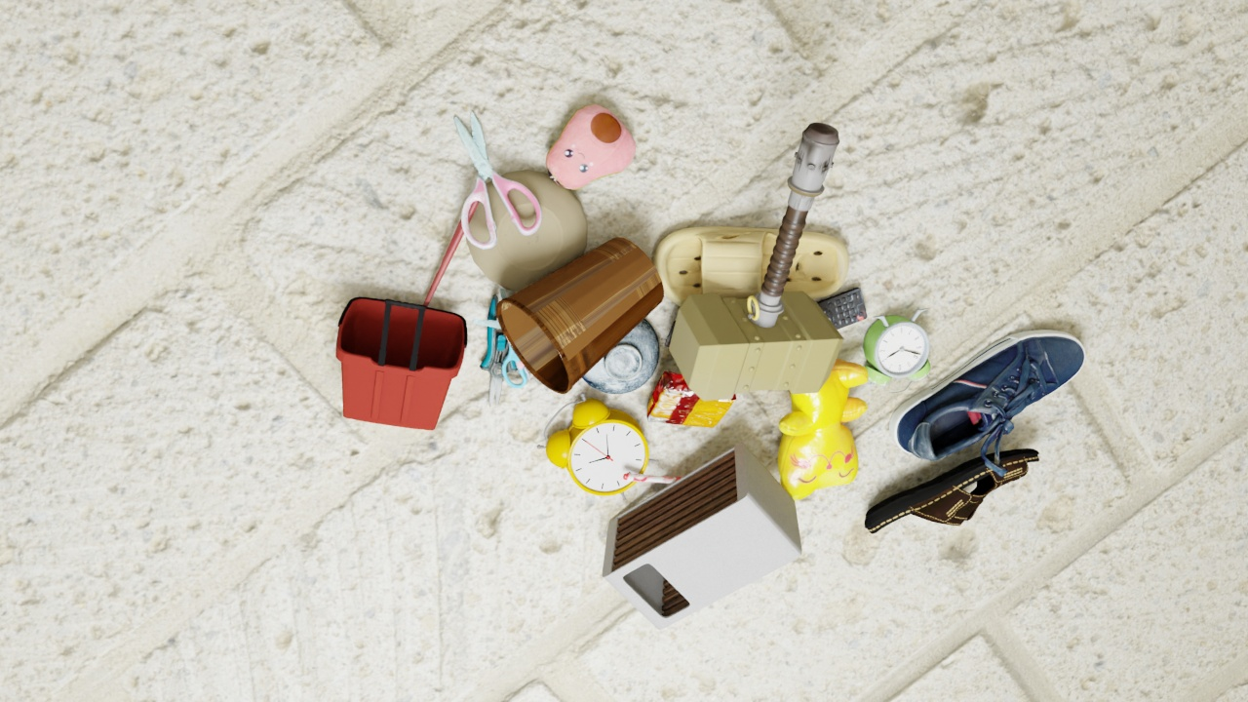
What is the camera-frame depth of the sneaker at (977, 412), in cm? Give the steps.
Edges: (897, 441), (1080, 343)
Physical span parallel to the image plane ~ 28.6 cm
Apparent span = sqrt((1080 - 897)**2 + (441 - 343)**2) = 208 px
Focal length ~ 890 px
Depth = focal length * physical span / apparent span = 890 * 28.6 / 208 = 122.4 cm
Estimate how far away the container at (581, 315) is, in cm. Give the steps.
Edges: (520, 359), (639, 247)
Physical span parallel to the image plane ~ 19.6 cm
Apparent span = sqrt((639 - 520)**2 + (359 - 247)**2) = 163 px
Depth = focal length * physical span / apparent span = 890 * 19.6 / 163 = 107.0 cm
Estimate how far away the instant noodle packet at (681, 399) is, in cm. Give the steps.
Edges: (653, 390), (721, 418)
Physical span parallel to the image plane ~ 9.6 cm
Apparent span = sqrt((721 - 653)**2 + (418 - 390)**2) = 74 px
Depth = focal length * physical span / apparent span = 890 * 9.6 / 74 = 115.5 cm
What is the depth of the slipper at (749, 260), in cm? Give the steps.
Edges: (655, 265), (849, 260)
Physical span parallel to the image plane ~ 24.7 cm
Apparent span = sqrt((849 - 655)**2 + (265 - 260)**2) = 194 px
Depth = focal length * physical span / apparent span = 890 * 24.7 / 194 = 113.3 cm
